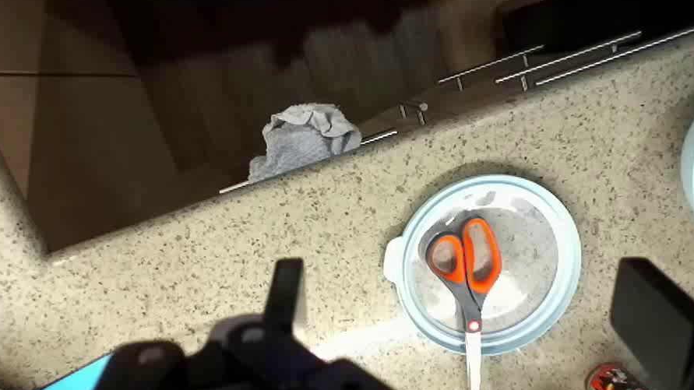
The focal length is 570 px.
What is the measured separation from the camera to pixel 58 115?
74.5 centimetres

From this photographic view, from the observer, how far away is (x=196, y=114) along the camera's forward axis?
1.328 metres

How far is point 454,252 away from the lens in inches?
22.01

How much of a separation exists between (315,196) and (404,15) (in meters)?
0.911

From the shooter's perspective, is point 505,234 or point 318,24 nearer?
point 505,234

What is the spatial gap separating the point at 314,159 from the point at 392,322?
0.188 m

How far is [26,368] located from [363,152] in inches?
15.16

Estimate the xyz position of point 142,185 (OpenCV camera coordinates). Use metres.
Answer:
(-0.353, -0.015, 0.993)

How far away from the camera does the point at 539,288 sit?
0.582 meters

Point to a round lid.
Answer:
[566,256]

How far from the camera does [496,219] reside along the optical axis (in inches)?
22.17

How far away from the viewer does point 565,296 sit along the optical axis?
0.576m

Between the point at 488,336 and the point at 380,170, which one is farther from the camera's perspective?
the point at 488,336

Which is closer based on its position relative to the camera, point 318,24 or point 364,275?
point 364,275

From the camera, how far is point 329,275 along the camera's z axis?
559mm

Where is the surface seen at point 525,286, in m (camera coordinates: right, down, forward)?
(0.183, 0.094, 0.581)

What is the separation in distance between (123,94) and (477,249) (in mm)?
788

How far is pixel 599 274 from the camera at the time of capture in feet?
1.925
